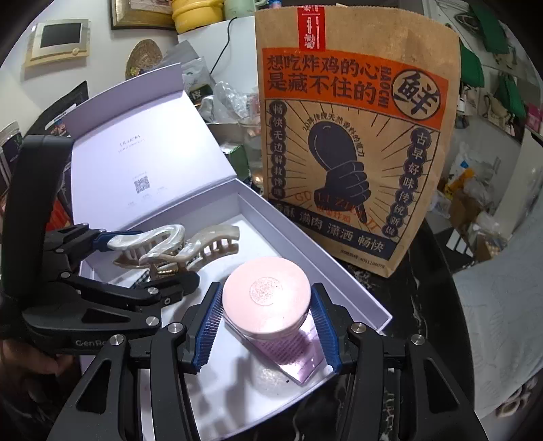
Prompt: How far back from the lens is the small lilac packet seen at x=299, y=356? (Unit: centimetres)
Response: around 13.3 centimetres

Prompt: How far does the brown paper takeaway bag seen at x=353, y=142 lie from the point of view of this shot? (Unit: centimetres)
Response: around 13.6 centimetres

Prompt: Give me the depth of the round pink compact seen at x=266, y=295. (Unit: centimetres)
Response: around 10.7 centimetres

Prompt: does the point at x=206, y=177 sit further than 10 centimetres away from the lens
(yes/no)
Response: yes

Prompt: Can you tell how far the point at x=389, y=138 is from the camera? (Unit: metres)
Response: around 0.117 metres

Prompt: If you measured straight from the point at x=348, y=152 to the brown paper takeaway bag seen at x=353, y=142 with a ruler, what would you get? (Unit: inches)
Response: around 0.4 inches

